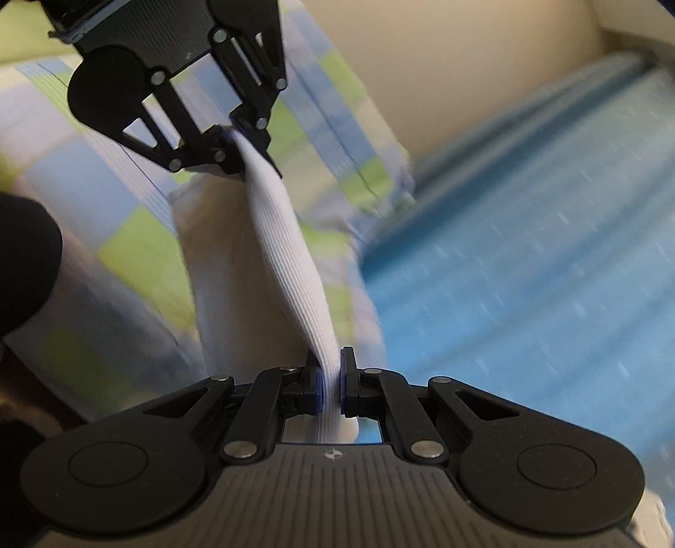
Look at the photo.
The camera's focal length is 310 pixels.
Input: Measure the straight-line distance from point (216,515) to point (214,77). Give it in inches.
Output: ~32.2 inches
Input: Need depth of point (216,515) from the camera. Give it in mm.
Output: ~36 millimetres
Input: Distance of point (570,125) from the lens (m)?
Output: ~0.746 metres
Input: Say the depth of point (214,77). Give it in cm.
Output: ~58.8 centimetres
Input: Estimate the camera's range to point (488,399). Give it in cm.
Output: ~7.1 centimetres
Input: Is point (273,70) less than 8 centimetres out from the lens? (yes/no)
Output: no
